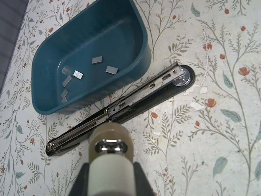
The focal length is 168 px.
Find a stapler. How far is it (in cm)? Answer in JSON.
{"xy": [155, 93], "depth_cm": 25.9}
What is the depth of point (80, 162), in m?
0.303
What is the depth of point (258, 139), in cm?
19.6
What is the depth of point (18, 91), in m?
0.475
